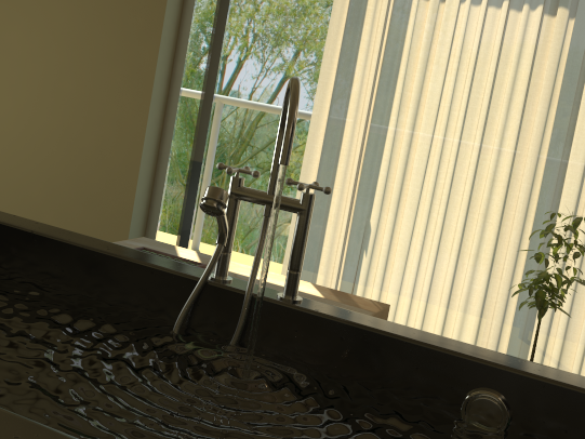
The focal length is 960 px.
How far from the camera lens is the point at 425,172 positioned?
4.07 m

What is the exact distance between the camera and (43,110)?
4.81 m

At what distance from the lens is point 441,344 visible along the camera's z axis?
6.24 feet

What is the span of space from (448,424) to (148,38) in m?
3.17

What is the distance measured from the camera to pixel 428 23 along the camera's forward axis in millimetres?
4031

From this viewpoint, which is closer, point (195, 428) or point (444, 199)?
point (195, 428)

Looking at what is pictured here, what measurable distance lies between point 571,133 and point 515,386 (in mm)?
2222

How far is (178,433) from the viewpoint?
1501mm

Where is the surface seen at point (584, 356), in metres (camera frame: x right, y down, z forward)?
(1.12, 0.52, 3.91)

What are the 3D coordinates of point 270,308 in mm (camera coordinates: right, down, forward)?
(-46, 183, 1997)

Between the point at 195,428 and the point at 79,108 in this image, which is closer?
the point at 195,428

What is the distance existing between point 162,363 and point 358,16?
2.63 m

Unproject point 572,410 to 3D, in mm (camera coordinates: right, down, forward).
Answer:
(494, 336, 1795)

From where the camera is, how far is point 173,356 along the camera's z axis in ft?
6.20

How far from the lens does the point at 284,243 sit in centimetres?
456

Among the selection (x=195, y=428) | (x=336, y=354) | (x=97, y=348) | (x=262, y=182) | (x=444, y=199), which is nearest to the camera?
(x=195, y=428)

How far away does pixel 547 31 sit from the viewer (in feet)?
12.6

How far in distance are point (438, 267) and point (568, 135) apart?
2.43 feet

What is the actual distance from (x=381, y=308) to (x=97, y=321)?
6.03ft

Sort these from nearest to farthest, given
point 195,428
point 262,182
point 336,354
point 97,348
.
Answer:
point 195,428 < point 97,348 < point 336,354 < point 262,182

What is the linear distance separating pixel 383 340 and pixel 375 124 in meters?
2.33

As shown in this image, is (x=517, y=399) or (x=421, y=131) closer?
(x=517, y=399)

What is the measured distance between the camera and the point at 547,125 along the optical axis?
12.7 ft
